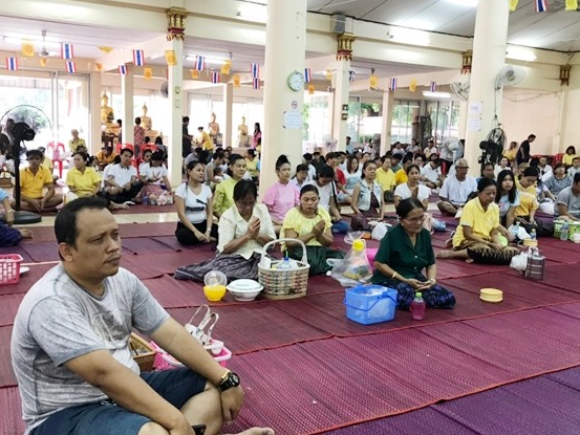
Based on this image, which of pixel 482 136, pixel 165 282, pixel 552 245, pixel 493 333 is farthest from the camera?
pixel 482 136

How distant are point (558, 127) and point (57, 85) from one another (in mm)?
14347

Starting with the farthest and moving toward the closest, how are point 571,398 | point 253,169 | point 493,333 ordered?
1. point 253,169
2. point 493,333
3. point 571,398

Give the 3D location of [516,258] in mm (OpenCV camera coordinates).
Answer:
(2098, 379, 5579)

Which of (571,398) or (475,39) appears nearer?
(571,398)

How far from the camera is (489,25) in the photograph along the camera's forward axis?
382 inches

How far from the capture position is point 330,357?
327 centimetres

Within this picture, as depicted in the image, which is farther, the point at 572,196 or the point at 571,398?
the point at 572,196

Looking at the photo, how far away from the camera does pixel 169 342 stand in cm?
216

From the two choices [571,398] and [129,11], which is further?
[129,11]

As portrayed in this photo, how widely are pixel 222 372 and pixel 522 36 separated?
50.0 ft

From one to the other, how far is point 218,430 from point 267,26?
6144 mm

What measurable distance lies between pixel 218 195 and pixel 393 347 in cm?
301

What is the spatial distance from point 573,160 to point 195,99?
41.2 feet

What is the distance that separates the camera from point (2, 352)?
3.19 meters

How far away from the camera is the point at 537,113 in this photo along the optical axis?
1835 cm

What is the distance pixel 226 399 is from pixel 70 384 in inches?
21.5

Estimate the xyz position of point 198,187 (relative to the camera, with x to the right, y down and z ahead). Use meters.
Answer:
(-0.96, -0.32, 6.28)

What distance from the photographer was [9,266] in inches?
178

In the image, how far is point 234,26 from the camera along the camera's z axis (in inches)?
467

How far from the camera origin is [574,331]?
3858 millimetres

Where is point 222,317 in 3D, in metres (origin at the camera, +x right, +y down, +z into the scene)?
(-0.45, 0.66, 3.96)

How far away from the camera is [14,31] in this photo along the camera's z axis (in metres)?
12.1
